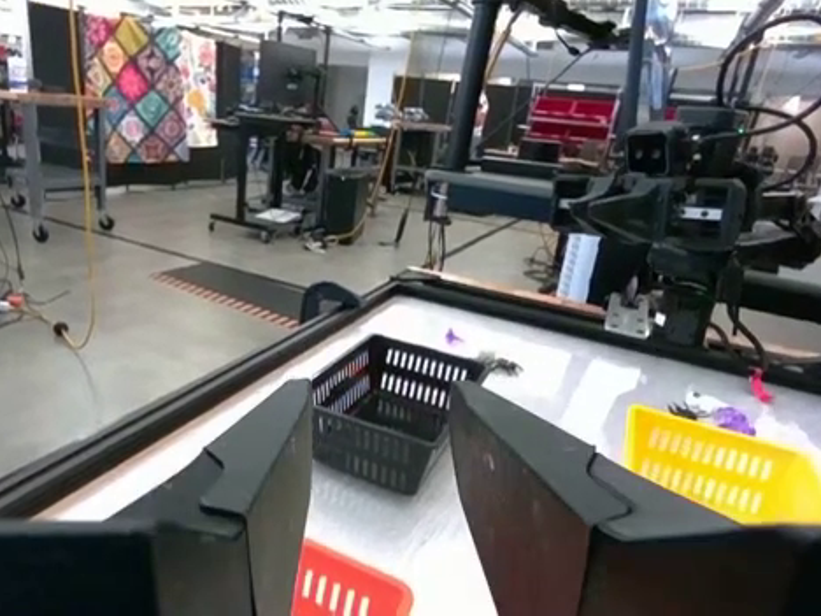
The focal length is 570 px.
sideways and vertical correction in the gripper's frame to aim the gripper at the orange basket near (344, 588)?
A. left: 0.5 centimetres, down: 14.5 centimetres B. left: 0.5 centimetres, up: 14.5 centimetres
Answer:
A. left: 0.5 centimetres, down: 14.5 centimetres
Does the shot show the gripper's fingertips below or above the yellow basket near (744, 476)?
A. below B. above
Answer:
B. above
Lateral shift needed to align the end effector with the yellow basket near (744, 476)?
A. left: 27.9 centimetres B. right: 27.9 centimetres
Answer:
B. right: 27.9 centimetres
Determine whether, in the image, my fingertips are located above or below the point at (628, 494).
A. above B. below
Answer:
A. above
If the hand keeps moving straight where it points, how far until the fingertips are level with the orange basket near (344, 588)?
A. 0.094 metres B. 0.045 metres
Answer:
A. 0.094 metres
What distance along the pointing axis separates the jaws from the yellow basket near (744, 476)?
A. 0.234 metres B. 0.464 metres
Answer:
A. 0.234 metres
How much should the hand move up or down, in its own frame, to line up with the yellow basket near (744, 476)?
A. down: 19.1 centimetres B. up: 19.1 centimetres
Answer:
A. down: 19.1 centimetres
